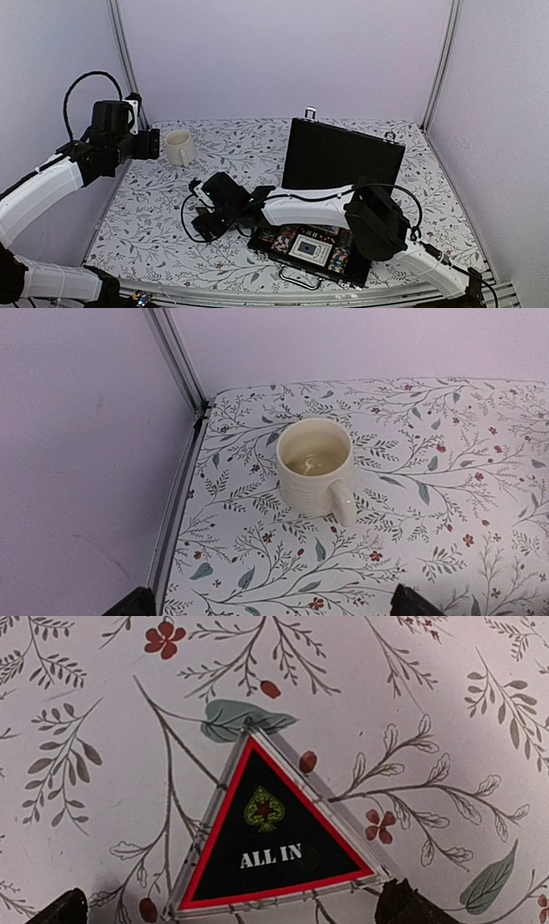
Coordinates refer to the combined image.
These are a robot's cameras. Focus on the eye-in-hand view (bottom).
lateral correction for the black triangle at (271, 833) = Right
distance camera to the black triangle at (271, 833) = 10.3 centimetres
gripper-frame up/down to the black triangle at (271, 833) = Up by 1.6 centimetres
